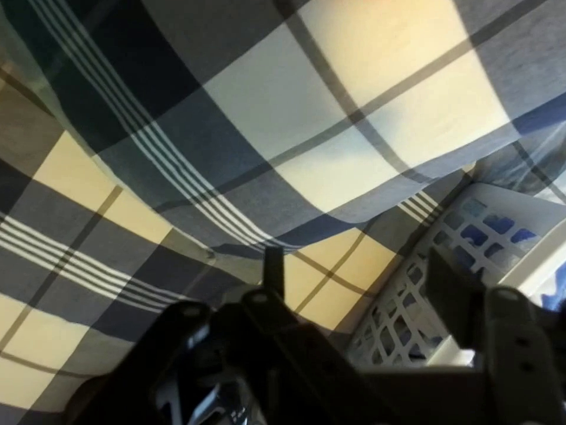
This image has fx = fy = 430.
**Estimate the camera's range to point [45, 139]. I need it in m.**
Approximately 0.453 m

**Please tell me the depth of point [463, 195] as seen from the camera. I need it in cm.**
Approximately 59.9 cm

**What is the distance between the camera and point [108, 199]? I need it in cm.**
Approximately 49.7 cm

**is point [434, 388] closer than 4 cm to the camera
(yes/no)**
No

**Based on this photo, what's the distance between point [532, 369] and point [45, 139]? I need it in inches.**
Approximately 19.1 in

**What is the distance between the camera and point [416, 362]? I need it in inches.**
Approximately 20.1 in

